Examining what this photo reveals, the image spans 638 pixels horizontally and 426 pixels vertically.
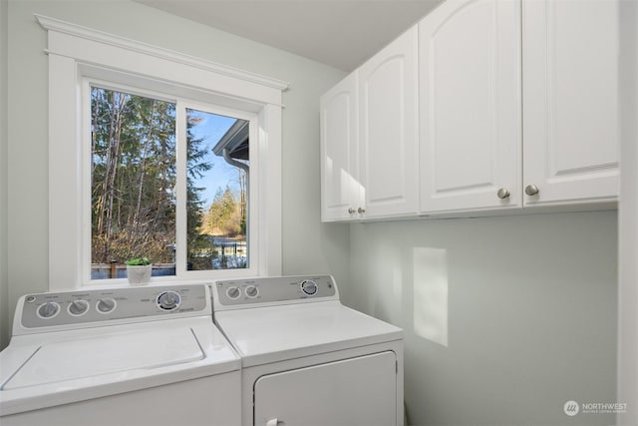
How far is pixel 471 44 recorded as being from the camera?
3.75 ft

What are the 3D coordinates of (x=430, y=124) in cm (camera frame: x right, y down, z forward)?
(46, -37, 131)

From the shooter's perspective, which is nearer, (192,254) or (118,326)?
(118,326)

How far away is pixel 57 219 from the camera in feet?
4.80

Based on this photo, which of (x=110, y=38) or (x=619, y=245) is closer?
(x=619, y=245)

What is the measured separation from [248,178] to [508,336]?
66.5 inches

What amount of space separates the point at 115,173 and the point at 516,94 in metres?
1.91

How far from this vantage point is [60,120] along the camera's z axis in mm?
1480

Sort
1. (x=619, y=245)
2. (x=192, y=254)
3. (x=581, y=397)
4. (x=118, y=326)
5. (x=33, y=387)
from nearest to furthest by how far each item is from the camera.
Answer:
(x=619, y=245), (x=33, y=387), (x=581, y=397), (x=118, y=326), (x=192, y=254)

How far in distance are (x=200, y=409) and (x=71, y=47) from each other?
169 centimetres

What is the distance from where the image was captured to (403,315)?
185 centimetres

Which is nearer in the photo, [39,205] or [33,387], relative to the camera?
[33,387]

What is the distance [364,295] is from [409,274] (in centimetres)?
46

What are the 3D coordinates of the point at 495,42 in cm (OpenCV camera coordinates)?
(59, -57, 106)

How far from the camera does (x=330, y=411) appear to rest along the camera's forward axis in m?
1.17

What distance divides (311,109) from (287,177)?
519 millimetres

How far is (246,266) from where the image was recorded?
6.91 ft

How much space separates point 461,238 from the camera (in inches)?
61.2

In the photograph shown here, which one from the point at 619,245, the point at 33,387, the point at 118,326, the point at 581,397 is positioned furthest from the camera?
the point at 118,326

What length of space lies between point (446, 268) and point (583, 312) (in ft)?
1.88

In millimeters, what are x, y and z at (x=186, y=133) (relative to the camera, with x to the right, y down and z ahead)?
(-810, -489, 1944)

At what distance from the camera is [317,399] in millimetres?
1156

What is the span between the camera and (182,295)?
156 centimetres
